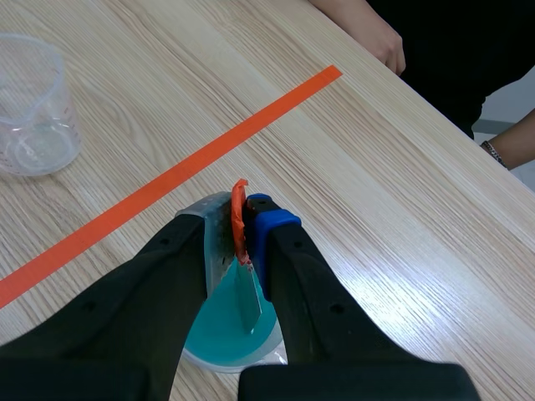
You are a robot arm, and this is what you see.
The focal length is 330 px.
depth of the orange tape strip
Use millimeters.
260 mm
